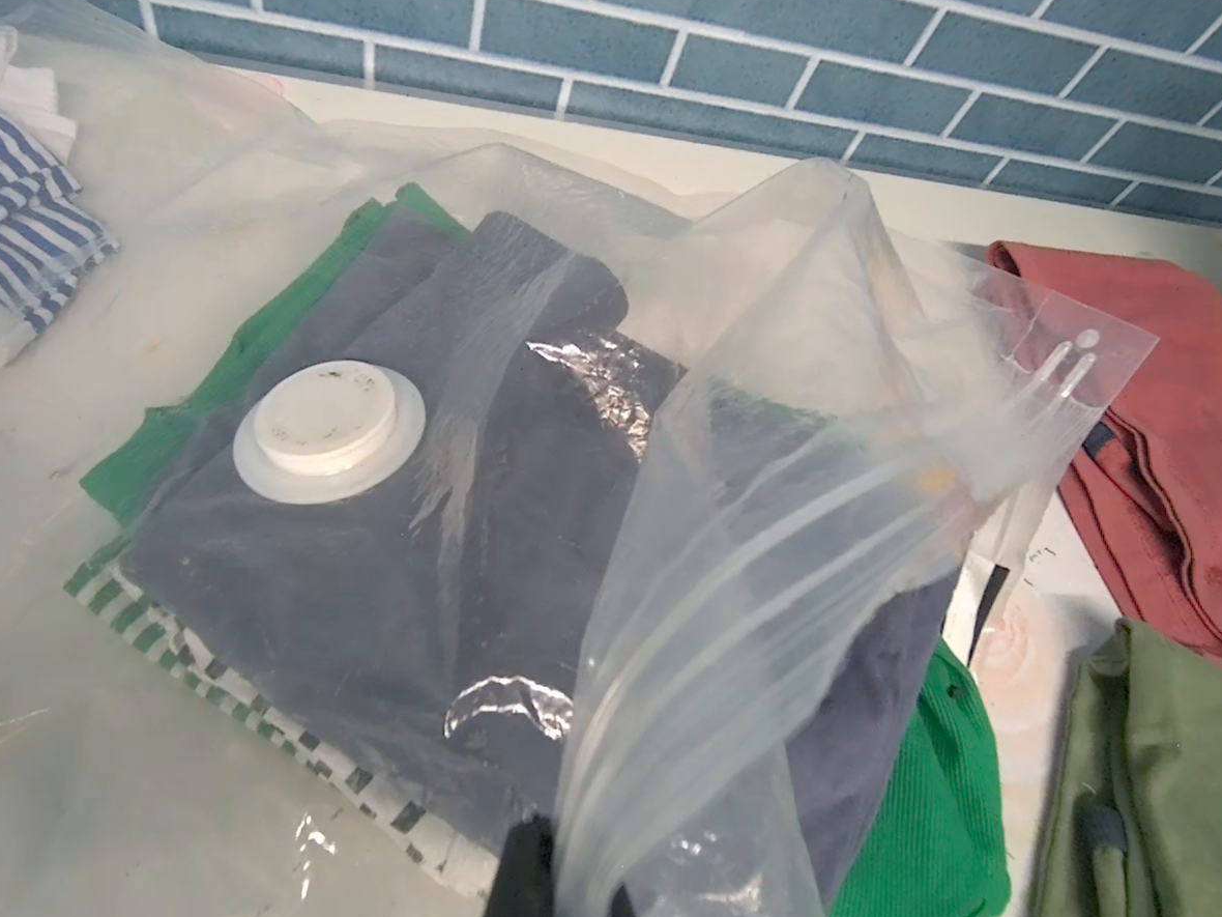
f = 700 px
teleop here, will the white round valve near [336, 428] fit between the pads at 3 cm open?
Answer: No.
Where along the depth axis is the white round valve near [336, 428], counting from the camera? Tell me briefly.
Answer: About 23.7 cm from the camera.
